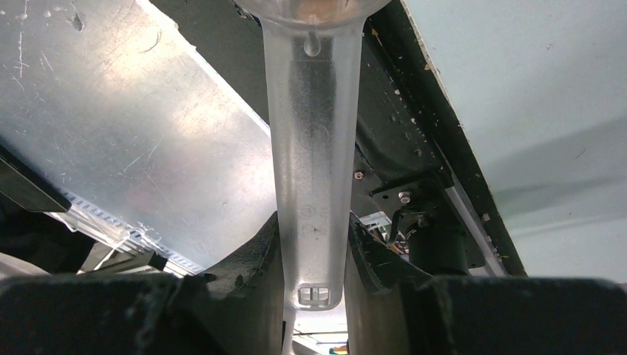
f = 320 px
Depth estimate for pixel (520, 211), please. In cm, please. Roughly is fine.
Its depth is about 35 centimeters.
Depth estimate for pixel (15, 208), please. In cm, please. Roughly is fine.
Its depth is about 62 centimeters.
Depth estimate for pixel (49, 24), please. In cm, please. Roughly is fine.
Its depth is about 25 centimeters.
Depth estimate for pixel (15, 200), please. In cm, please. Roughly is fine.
Its depth is about 47 centimeters.
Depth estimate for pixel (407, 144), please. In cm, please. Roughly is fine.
Its depth is about 30 centimeters.
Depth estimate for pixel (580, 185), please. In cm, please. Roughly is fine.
Its depth is about 31 centimeters.
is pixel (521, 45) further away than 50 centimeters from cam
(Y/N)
N.
